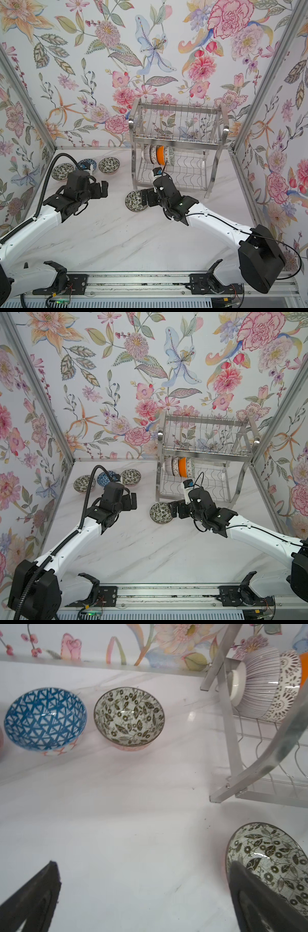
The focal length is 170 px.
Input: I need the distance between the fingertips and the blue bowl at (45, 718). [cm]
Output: 31.1
